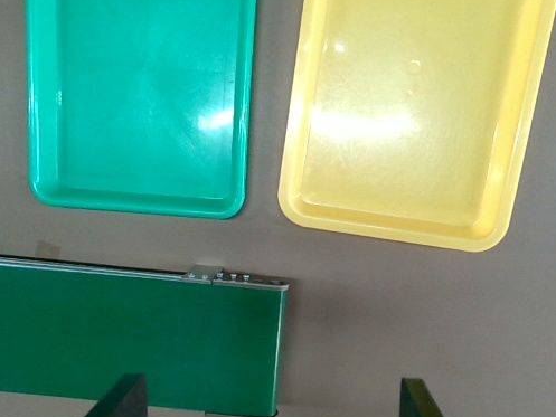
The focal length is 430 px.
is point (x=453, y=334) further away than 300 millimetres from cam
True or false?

True.

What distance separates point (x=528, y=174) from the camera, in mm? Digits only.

491

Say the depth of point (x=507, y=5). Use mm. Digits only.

474

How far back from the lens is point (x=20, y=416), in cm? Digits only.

58.4

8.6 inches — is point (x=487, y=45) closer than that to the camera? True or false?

False.

